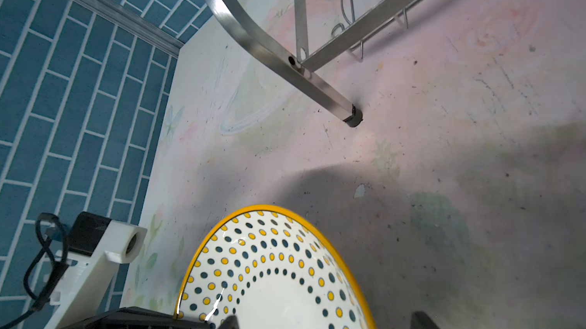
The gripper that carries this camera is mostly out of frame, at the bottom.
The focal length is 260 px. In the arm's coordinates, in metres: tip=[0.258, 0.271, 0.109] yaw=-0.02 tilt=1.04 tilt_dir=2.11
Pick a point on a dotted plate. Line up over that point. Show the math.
Dotted plate: pixel (267, 272)
Where the gripper would land: (426, 306)
Offset right in the picture: about -0.122 m
Offset up in the picture: about 0.019 m
Picture right, in the arm's axes = (cos(yaw), sin(yaw)) = (cos(-0.02), sin(-0.02)) = (1.000, -0.020)
Picture up, in the arm's axes = (-sin(yaw), cos(yaw)) = (0.020, 1.000)
Move = offset right * picture right + offset up * picture up = -0.122 * (1.000, -0.020) + 0.019 * (0.020, 1.000) = (-0.122, 0.021) m
Goal = tip + move = (0.258, 0.271) + (-0.122, 0.021) = (0.136, 0.292) m
Distance to move = sqrt((-0.122)^2 + 0.021^2) = 0.124 m
Lined up before the move (within 0.02 m)? 0.124 >= 0.02, so no
